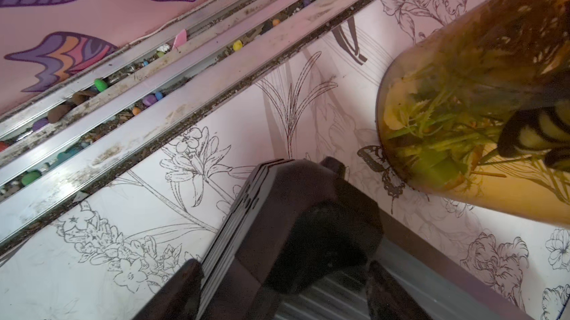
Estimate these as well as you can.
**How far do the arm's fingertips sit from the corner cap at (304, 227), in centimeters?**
About 2.3 centimeters straight-line.

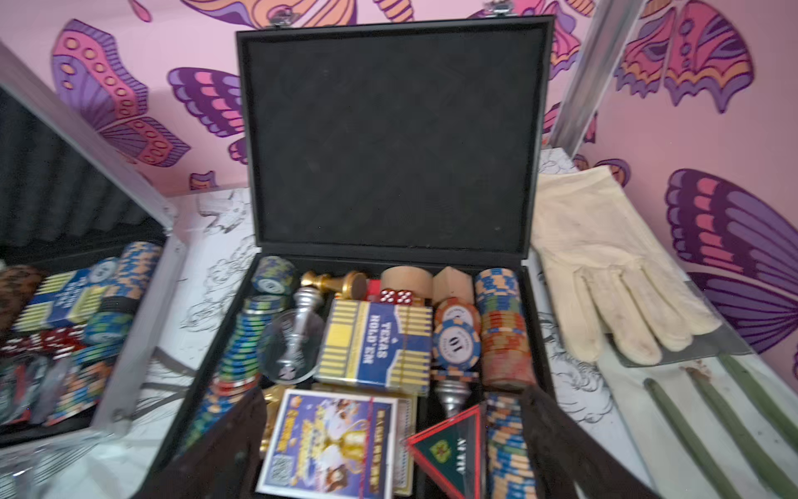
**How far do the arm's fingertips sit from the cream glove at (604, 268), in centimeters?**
About 28.9 centimeters straight-line.

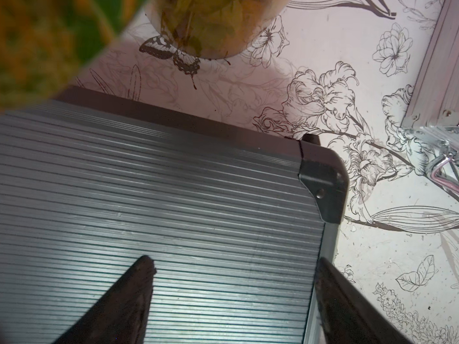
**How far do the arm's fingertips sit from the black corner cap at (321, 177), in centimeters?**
About 8.8 centimeters straight-line.

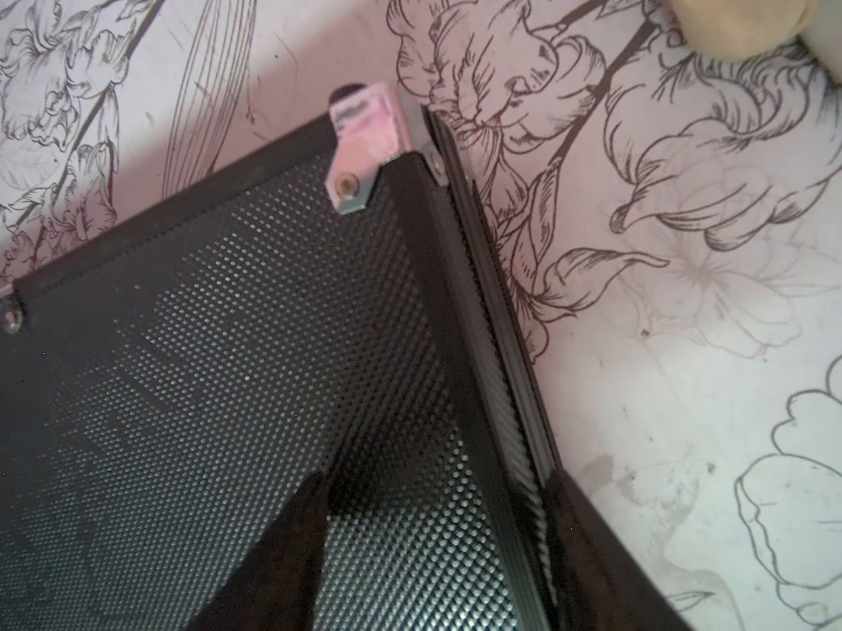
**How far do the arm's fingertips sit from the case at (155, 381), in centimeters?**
About 8.5 centimeters straight-line.

